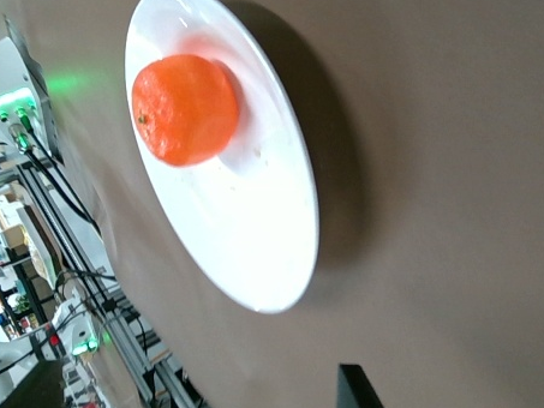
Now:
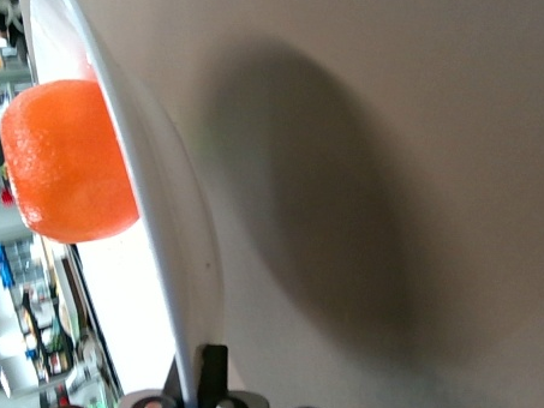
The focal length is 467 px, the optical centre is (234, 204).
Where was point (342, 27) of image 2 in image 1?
out of view
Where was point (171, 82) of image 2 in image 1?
out of view
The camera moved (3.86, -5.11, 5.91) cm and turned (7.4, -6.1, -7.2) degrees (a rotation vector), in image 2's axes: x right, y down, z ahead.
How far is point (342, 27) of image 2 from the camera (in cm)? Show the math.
Same point in image 1: out of view, so can't triangulate
Estimated depth ≈ 14.4 cm
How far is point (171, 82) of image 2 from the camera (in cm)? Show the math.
Same point in image 1: out of view, so can't triangulate
Estimated depth ≈ 29.5 cm
